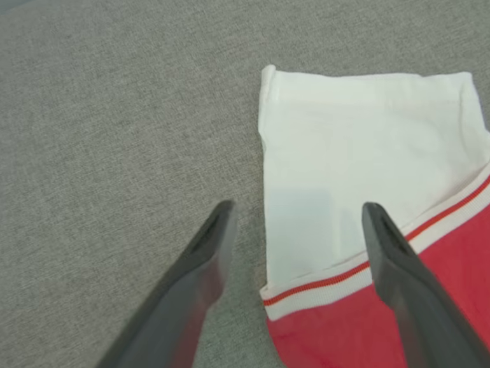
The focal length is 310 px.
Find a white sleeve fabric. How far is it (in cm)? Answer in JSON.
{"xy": [380, 138], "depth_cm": 17.5}
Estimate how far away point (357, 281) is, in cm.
15.9
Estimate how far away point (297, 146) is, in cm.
17.1
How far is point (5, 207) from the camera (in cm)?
15.7
